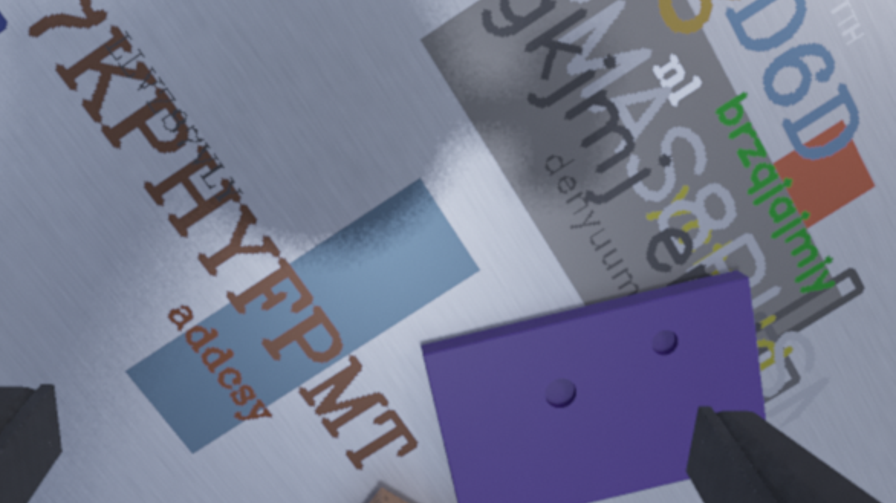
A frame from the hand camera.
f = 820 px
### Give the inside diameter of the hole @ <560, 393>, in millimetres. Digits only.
10

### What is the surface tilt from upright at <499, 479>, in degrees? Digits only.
90

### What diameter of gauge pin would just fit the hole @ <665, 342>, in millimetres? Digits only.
9

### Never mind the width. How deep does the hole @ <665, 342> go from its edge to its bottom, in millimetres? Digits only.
3

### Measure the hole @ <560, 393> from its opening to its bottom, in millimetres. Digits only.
3

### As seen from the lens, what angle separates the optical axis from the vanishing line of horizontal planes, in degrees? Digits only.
75

